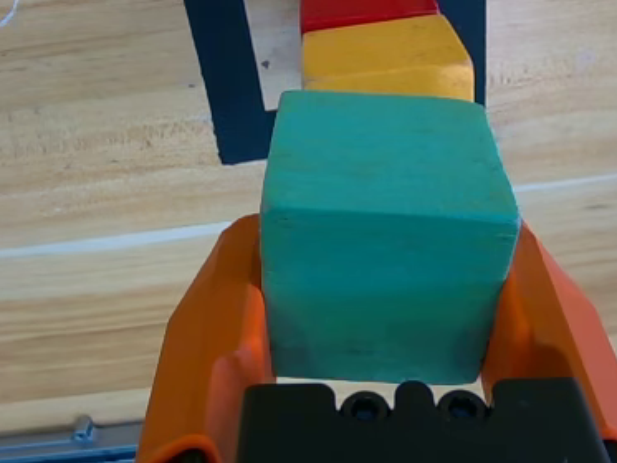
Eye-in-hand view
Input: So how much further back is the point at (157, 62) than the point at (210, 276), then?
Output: 11.2 cm
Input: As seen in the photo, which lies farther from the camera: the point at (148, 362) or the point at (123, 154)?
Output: the point at (148, 362)
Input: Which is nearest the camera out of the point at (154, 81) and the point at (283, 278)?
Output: the point at (283, 278)
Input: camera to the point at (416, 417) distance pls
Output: 7.8 cm
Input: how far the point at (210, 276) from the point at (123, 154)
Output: 14.9 cm
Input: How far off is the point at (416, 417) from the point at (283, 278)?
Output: 4.0 cm
